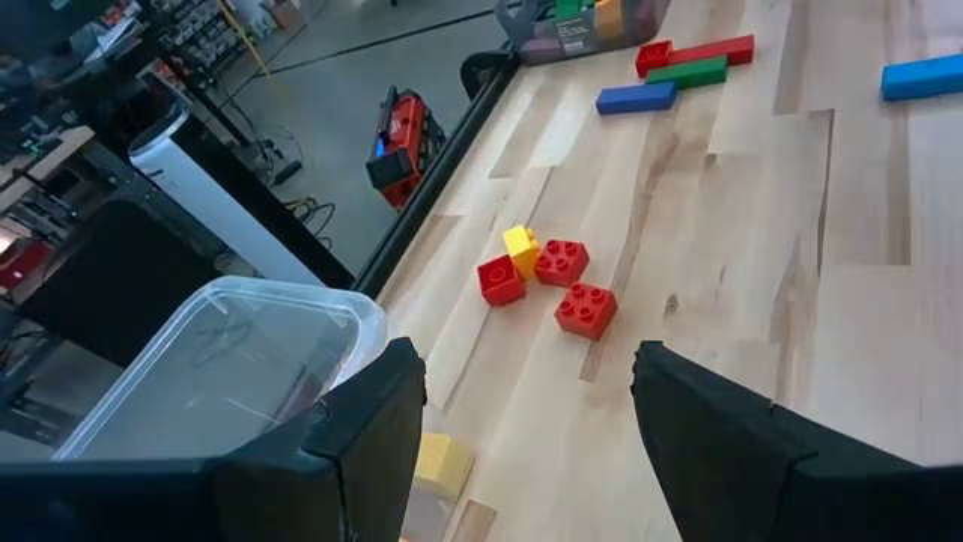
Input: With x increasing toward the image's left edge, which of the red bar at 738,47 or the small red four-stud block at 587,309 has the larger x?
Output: The small red four-stud block
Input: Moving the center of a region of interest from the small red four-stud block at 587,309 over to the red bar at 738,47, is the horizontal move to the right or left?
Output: Right
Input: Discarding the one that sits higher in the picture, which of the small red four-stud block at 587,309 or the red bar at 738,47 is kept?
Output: The small red four-stud block
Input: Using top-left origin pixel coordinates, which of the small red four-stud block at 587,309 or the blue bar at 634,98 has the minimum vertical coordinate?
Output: The blue bar
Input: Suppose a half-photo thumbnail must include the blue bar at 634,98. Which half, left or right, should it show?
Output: Right
